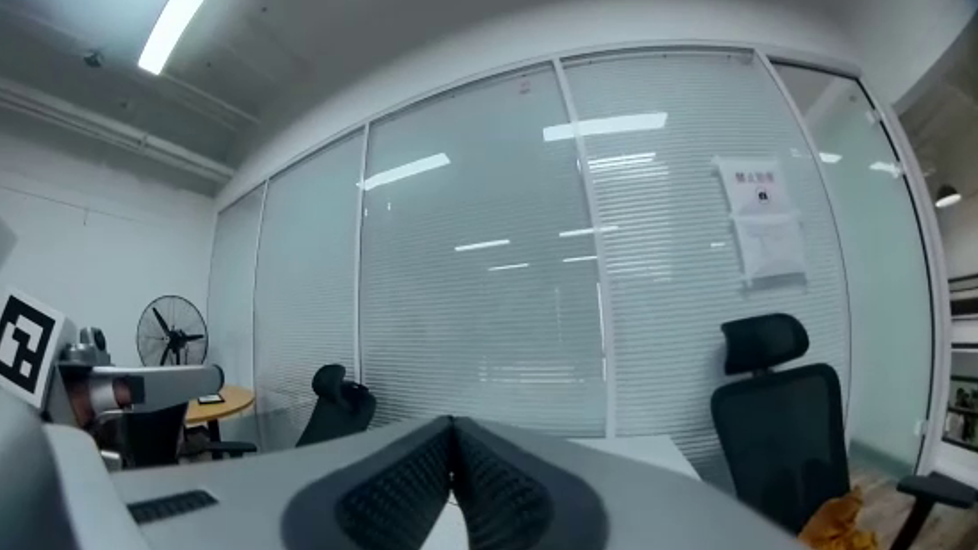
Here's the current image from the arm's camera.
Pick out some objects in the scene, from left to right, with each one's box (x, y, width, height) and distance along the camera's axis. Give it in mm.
- black office chair: [296, 365, 80, 82], 951 mm
- ceiling light: [360, 153, 91, 37], 1242 mm
- ceiling light: [543, 112, 125, 30], 873 mm

